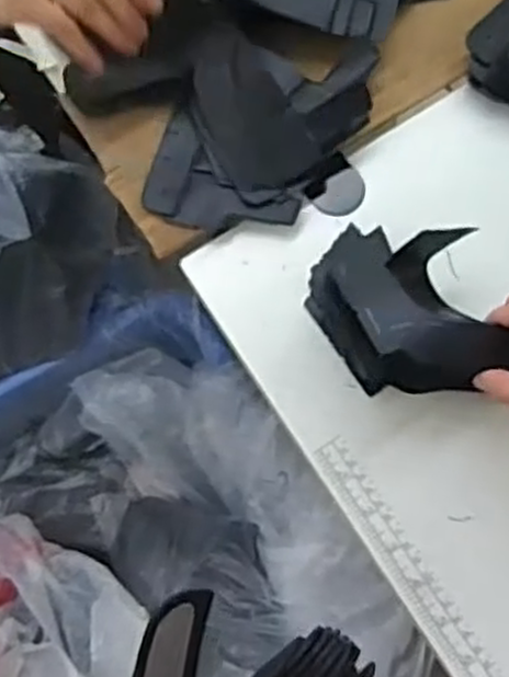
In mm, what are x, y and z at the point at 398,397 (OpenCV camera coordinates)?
(98, 39, 554)

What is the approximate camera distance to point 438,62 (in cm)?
60.3

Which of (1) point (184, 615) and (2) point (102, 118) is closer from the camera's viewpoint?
(1) point (184, 615)

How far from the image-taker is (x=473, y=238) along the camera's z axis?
581mm

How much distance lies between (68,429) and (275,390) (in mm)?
373

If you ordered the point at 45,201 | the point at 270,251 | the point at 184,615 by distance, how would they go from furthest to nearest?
1. the point at 45,201
2. the point at 270,251
3. the point at 184,615

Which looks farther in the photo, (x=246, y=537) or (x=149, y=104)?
(x=246, y=537)

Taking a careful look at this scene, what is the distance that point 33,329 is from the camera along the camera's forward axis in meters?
0.746

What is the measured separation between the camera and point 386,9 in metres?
0.590

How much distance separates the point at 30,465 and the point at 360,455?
1.505ft

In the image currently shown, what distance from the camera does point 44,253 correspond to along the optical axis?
69.1 centimetres

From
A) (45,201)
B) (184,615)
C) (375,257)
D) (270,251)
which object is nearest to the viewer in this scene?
(184,615)

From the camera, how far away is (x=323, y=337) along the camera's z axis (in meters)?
0.565

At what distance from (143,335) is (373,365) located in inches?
13.20

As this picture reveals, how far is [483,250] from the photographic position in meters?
0.578

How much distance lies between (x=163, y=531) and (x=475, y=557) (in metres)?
0.332

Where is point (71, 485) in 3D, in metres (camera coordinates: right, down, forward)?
(-0.193, 0.155, 0.891)

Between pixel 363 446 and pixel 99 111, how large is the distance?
317 mm

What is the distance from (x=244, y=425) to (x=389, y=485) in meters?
0.202

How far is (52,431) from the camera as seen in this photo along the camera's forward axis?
2.846ft

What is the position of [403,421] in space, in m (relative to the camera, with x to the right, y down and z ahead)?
(0.100, 0.055, 0.553)

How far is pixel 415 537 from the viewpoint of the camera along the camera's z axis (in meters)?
0.536

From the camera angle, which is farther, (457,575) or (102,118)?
(102,118)
